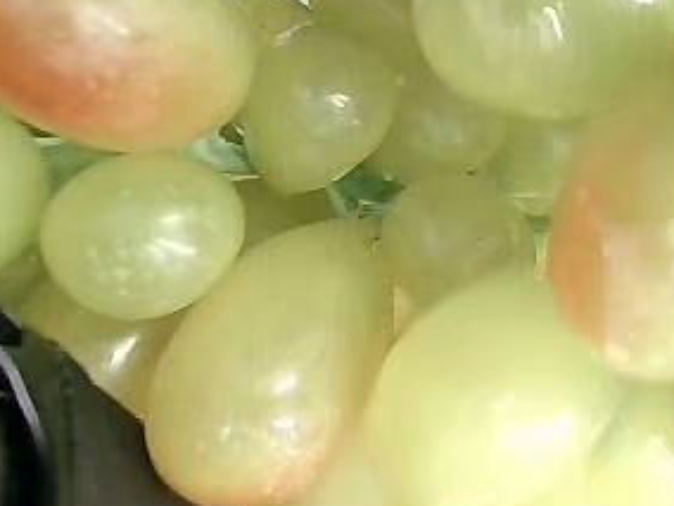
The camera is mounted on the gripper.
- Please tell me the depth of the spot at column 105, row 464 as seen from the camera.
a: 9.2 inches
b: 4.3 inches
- b
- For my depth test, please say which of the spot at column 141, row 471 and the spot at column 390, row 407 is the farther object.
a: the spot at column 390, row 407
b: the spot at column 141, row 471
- b
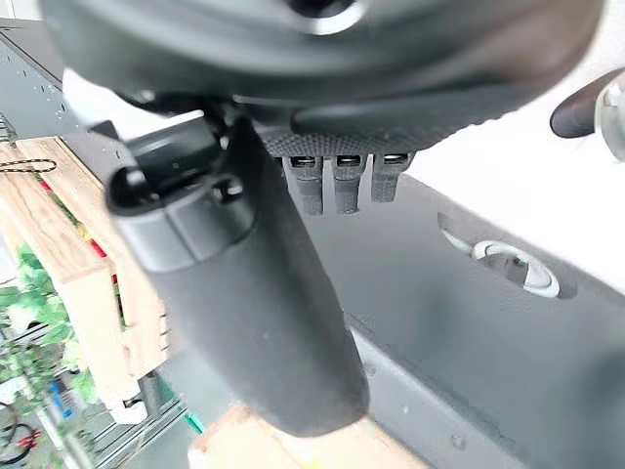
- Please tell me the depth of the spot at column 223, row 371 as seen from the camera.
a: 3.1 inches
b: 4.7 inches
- a
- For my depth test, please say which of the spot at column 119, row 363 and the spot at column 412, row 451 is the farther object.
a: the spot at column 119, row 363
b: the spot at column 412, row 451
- a
